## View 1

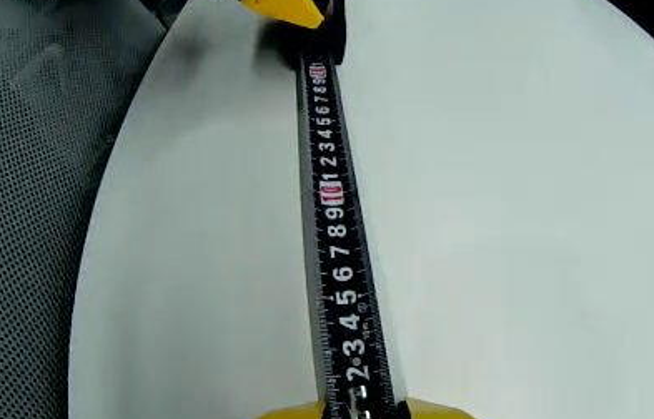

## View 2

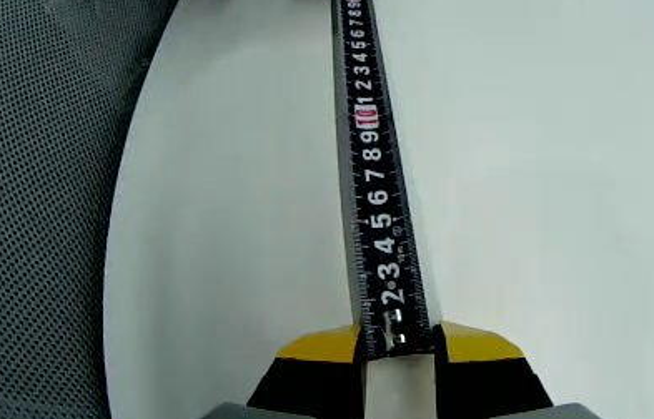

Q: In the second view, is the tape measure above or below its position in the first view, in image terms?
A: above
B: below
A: A
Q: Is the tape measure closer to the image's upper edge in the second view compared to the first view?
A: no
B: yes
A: B
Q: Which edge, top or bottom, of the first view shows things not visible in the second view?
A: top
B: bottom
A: A
